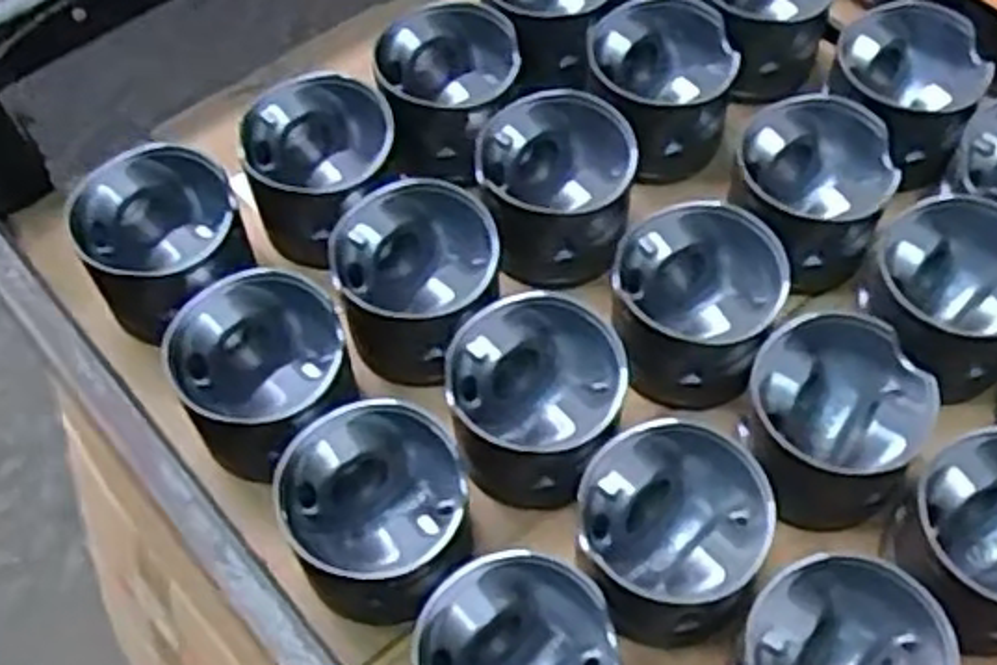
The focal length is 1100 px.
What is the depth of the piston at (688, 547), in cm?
53.1
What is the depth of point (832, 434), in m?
0.53
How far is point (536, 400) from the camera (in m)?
0.55
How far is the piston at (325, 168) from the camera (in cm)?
64.9
